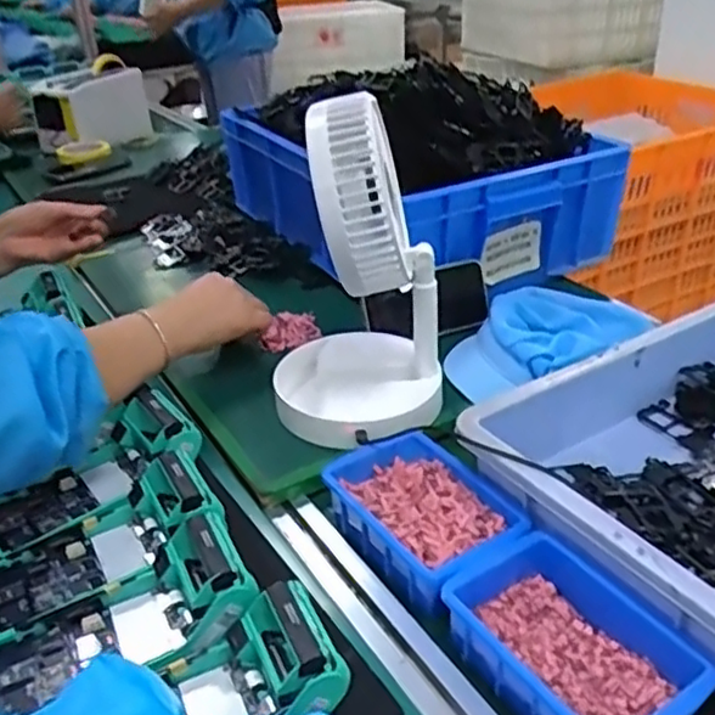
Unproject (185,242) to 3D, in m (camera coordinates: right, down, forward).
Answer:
(-0.228, -0.152, 1.009)

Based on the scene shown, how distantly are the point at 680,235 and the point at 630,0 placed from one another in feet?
1.796

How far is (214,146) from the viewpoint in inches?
47.76

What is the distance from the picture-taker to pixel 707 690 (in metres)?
0.424

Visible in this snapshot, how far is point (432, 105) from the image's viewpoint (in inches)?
35.28

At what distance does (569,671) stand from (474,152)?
57.8cm

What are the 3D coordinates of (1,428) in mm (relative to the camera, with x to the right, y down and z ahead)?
(-236, 47, 506)

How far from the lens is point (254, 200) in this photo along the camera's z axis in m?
1.096

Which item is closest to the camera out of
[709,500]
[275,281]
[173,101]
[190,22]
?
[709,500]

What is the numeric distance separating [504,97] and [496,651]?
2.118 ft

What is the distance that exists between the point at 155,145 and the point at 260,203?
0.505 m

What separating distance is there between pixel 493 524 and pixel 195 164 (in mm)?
858

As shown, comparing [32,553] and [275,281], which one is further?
[275,281]

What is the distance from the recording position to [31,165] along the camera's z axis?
1342 mm

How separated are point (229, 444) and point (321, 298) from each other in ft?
1.017

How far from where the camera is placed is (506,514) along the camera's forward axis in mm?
555

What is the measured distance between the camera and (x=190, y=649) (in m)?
0.473

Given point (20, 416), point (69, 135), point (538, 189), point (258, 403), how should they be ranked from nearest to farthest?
point (20, 416), point (258, 403), point (538, 189), point (69, 135)

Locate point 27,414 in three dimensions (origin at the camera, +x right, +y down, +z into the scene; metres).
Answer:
(-0.226, 0.039, 0.521)

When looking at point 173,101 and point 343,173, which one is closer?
point 343,173

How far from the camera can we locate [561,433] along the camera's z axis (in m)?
0.660

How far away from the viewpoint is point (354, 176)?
54.6 centimetres

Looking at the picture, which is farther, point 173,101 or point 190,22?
point 173,101
